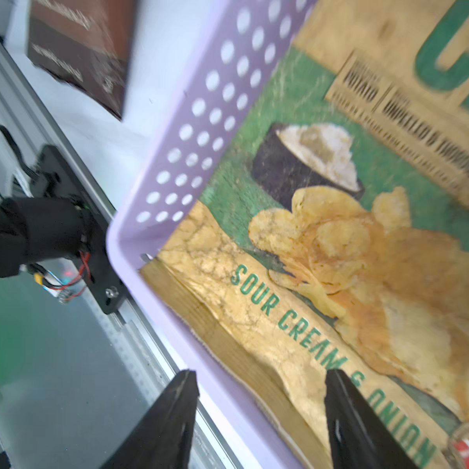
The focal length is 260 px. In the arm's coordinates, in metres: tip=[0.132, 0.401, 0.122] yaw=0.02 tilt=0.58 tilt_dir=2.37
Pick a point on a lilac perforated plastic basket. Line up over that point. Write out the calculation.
Lilac perforated plastic basket: pixel (251, 28)
Where the gripper would land: (298, 334)
Offset right in the picture ≈ -0.025 m
Offset up in the picture ≈ 0.146 m
Picture right, in the arm's axes = (cos(yaw), sin(yaw)) = (cos(0.02), sin(0.02)) = (1.000, 0.020)
Picture up, in the arm's axes = (-sin(yaw), cos(yaw)) = (-0.020, 1.000)
Move = offset right × picture right + offset up × picture up = -0.025 × (1.000, 0.020) + 0.146 × (-0.020, 1.000) = (-0.028, 0.145) m
New position = tip + move = (0.132, 0.401) + (-0.028, 0.145) = (0.104, 0.546) m
Distance to move = √((-0.028)² + 0.145²) = 0.148 m
Lined up before moving (within 0.02 m)? 0.148 ≥ 0.02, so no
